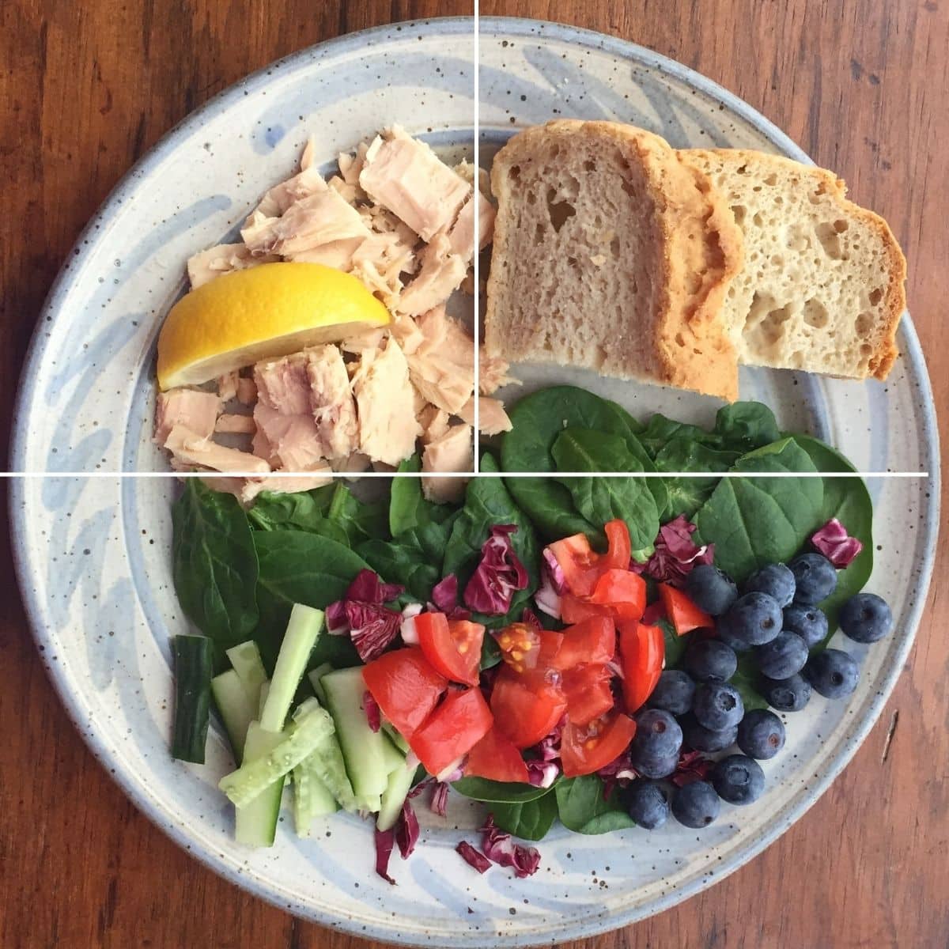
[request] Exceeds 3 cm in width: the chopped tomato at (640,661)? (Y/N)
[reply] N
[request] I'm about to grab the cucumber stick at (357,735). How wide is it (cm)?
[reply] About 1.2 cm
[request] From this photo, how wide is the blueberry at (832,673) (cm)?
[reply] About 1.5 cm
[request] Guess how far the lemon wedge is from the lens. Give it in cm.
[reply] About 34.0 cm
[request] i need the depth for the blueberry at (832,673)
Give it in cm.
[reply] About 37.5 cm
